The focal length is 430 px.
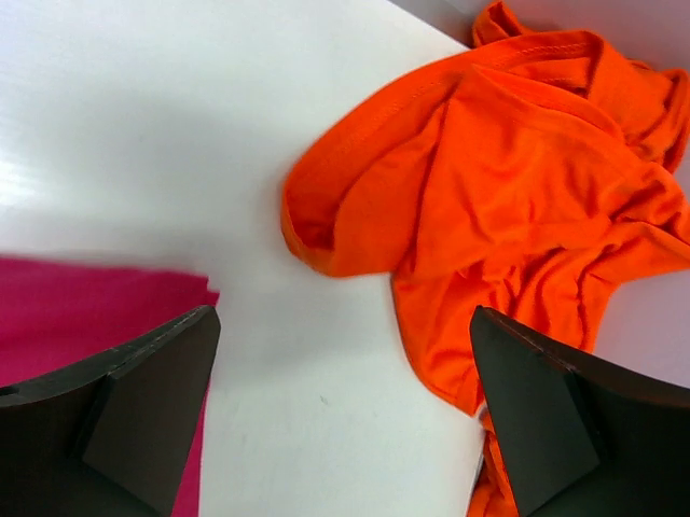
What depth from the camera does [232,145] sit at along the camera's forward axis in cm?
21.0

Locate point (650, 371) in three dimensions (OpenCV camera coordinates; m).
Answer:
(0.248, 0.092, 0.336)

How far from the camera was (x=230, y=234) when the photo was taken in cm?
21.6

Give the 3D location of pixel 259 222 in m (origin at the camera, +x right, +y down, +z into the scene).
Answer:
(-0.043, -0.018, 0.224)

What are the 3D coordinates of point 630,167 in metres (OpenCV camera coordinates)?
(0.200, -0.062, 0.291)

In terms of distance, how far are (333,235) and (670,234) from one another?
269 mm

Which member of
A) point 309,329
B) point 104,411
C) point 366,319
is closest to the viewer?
point 104,411

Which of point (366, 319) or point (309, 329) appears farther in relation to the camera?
point (366, 319)

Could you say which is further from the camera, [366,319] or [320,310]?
[366,319]

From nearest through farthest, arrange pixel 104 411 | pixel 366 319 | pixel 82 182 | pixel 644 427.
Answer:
pixel 644 427 → pixel 104 411 → pixel 82 182 → pixel 366 319

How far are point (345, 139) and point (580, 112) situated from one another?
159 millimetres

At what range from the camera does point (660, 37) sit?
270 mm

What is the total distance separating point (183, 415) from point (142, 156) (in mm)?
121

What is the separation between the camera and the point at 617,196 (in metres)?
0.312

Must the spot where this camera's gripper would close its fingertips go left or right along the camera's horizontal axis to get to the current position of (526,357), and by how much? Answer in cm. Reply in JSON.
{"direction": "right", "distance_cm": 4.4}

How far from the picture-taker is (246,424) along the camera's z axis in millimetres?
239

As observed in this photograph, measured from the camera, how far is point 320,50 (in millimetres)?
227

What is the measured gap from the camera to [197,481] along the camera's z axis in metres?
0.229

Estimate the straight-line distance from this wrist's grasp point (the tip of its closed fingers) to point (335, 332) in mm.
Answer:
116

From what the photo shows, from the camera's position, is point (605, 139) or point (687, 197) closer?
point (605, 139)

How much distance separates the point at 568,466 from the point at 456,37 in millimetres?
275

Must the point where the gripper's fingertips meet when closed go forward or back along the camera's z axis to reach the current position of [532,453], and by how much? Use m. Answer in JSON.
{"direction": "back", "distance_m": 0.050}

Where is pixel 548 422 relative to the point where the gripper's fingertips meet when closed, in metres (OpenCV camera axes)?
(0.045, 0.015, -0.058)

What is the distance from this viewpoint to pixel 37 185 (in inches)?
6.67

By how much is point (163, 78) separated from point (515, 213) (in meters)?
0.232

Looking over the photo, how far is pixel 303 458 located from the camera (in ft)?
0.869

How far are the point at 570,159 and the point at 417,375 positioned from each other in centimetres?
18.6
